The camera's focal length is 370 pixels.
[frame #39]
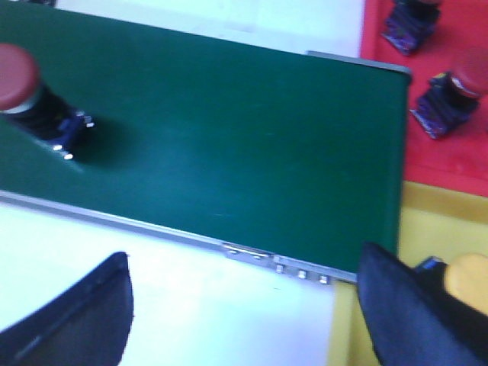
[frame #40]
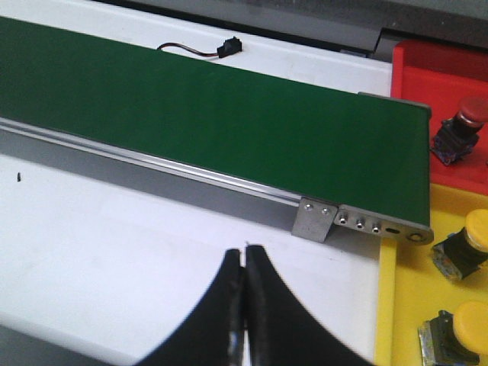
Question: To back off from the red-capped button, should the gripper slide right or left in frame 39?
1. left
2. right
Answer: 2.

